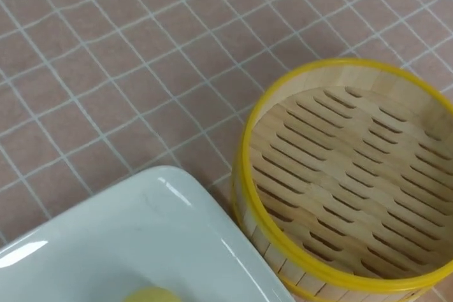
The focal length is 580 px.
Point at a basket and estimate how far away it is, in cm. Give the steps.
Position in the image: (362, 190)
Opposite edges: (278, 81), (438, 281)
Size in the image = √((438 - 278)² + (281 - 81)²) = 256 px
Physical size ≈ 22.3 cm
Distance from the camera = focal length · physical size / size in the image = 580 · 22.3 / 256 = 50.5 cm
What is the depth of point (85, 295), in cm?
47.2
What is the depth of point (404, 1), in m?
0.69
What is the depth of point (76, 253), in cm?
48.6
